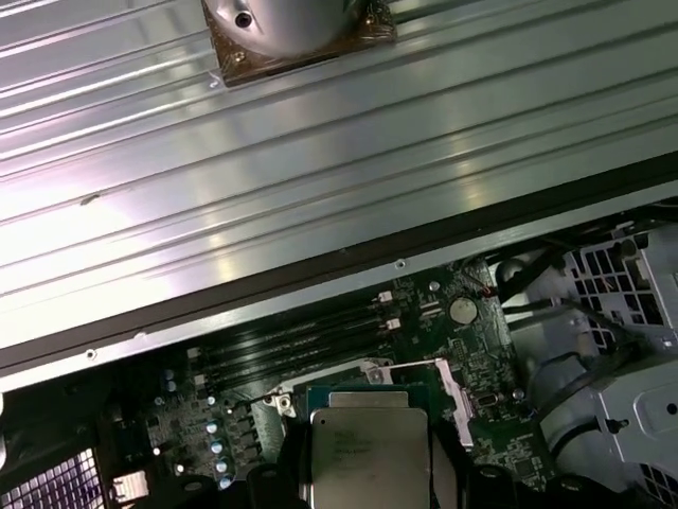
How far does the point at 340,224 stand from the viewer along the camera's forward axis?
0.36 m

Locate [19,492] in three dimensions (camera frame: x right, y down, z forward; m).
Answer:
(-0.170, 0.124, 0.222)

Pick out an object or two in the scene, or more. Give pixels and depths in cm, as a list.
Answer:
- cpu (370, 457): 14.9 cm

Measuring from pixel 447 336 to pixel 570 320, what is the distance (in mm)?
101

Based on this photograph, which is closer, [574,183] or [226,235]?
[574,183]

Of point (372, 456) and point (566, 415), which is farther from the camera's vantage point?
point (566, 415)

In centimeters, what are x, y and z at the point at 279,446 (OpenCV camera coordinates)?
(-4.4, 13.9, 31.3)

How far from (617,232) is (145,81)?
0.40 m

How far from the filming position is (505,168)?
0.36m

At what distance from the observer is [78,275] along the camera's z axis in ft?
1.21

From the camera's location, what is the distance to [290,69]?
0.38 m

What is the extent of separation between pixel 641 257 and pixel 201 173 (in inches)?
13.17

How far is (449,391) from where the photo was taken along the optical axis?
0.27 meters

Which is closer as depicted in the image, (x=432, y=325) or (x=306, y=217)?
(x=432, y=325)

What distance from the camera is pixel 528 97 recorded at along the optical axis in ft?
1.21

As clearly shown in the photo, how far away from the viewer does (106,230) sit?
371mm

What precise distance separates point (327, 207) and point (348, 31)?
155 millimetres

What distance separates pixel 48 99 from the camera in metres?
0.39
